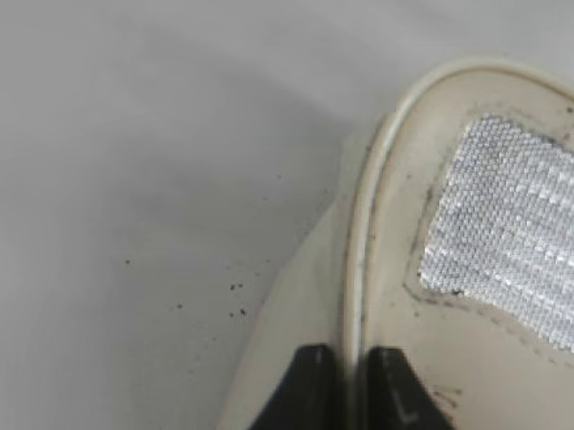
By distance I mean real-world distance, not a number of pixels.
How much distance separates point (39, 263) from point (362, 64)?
16.8 cm

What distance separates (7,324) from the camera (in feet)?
0.83

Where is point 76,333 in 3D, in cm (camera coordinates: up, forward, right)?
(-4.6, 25.4, -8.0)

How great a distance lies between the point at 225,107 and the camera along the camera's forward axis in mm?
291

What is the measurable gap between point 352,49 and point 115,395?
18.7 centimetres

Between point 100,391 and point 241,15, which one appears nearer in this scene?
point 100,391

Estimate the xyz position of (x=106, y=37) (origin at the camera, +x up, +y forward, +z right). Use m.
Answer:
(0.078, 0.292, -0.079)

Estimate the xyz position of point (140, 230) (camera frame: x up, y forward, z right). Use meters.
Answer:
(-0.006, 0.269, -0.060)

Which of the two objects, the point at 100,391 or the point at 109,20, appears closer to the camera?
the point at 100,391

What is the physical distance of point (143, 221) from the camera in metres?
0.27

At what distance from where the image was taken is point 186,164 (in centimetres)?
28.1

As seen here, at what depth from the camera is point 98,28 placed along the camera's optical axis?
293 mm

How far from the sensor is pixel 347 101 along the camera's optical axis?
0.30 metres

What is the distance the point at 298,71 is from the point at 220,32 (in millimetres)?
40

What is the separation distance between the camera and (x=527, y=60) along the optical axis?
32.2 cm

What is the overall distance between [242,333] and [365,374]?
15.8 cm

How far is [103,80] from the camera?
286 millimetres

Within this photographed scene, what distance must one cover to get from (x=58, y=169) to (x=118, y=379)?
8.9 centimetres

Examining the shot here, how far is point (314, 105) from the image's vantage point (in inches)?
11.73

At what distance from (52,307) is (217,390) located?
7.1cm
